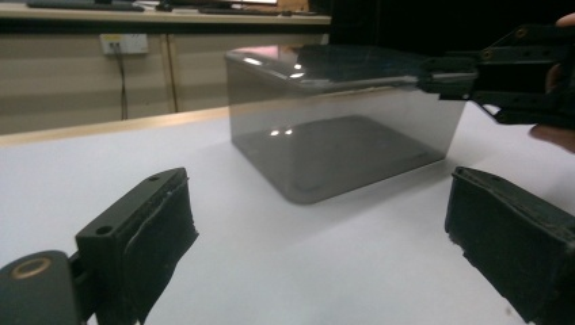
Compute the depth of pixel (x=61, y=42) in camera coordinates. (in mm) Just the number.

1109

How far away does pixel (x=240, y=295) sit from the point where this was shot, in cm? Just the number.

17.9

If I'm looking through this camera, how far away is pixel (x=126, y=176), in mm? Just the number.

282

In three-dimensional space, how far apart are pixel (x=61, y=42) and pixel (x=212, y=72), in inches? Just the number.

24.3

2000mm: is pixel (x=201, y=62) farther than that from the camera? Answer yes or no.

No.

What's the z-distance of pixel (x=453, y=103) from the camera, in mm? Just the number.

300

